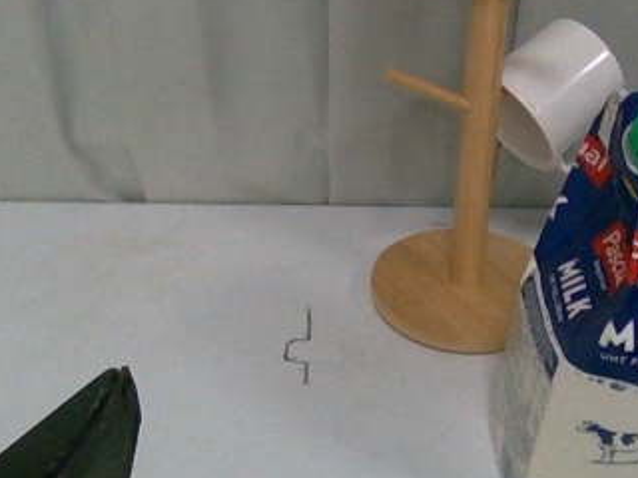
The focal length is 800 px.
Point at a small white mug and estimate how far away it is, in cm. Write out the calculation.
Location: (561, 78)
Opposite edges: (512, 151), (591, 29)
Span in the image = sqrt((591 - 512)^2 + (151 - 29)^2) = 145 px
True span: about 8.7 cm
Distance = focal length * true span / span in the image = 800 * 8.7 / 145 = 48.0 cm
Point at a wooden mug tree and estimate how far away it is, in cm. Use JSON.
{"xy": [445, 285], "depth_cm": 51.6}
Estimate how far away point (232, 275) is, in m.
0.552
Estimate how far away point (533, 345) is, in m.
0.353
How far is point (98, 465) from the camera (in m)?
0.087
